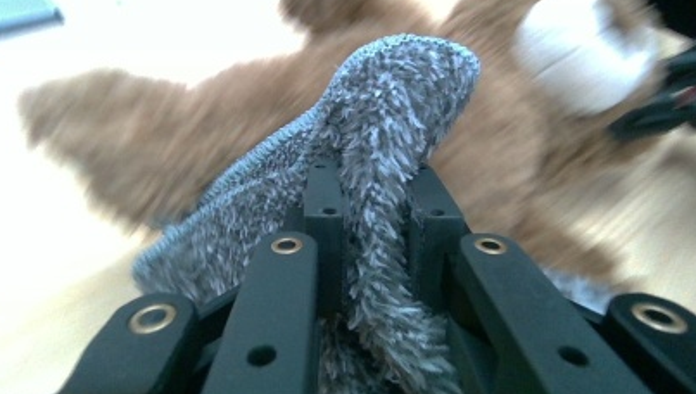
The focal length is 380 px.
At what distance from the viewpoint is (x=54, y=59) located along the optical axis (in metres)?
0.317

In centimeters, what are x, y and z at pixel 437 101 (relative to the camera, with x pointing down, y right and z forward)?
(-2.8, 2.6, 10.8)

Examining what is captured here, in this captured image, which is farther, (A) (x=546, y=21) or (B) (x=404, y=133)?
(A) (x=546, y=21)

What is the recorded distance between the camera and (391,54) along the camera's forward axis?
0.111 metres

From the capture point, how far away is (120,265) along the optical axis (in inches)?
8.25

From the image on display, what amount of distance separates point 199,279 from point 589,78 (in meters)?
0.207

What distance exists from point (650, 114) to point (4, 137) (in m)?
0.418

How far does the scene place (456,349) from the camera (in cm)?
7.4

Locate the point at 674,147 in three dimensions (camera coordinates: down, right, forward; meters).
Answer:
(-0.039, 0.256, 0.295)

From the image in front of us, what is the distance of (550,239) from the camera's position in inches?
8.86

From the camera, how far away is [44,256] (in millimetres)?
210

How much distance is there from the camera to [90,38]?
13.31 inches

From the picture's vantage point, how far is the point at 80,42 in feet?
1.095

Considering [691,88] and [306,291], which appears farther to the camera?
[691,88]

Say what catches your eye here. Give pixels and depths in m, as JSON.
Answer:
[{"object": "grey fuzzy cloth", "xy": [384, 118], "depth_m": 0.100}]

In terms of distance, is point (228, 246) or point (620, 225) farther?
point (620, 225)

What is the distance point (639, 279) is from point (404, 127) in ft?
0.699

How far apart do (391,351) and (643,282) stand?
222 millimetres
